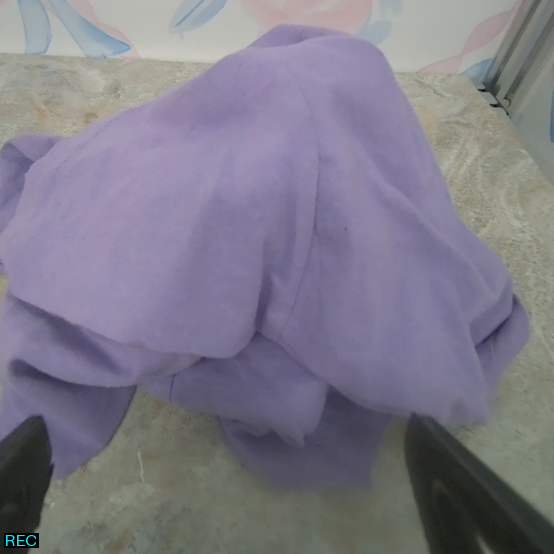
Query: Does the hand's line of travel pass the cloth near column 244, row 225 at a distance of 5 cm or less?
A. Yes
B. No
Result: A. Yes
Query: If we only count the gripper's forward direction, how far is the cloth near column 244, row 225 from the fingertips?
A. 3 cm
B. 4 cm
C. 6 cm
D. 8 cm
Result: C. 6 cm
